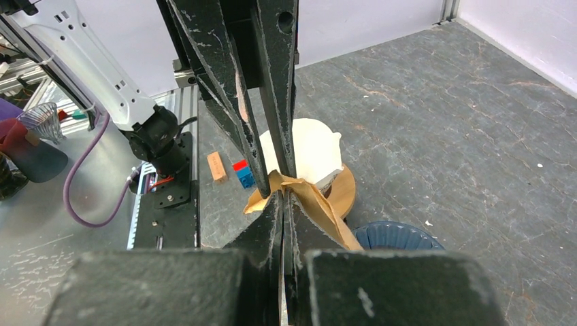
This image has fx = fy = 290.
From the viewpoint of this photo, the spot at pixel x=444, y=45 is 697 mm away.
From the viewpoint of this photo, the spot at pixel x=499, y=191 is 436 mm away.
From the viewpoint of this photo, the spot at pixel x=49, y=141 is 745 mm away.
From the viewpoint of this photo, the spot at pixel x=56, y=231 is 569 mm away.
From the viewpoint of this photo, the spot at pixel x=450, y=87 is 601 mm away.
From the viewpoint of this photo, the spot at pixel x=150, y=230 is 519 mm away.
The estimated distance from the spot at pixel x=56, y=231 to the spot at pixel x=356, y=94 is 674 mm.
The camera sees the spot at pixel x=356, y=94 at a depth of 648 mm.
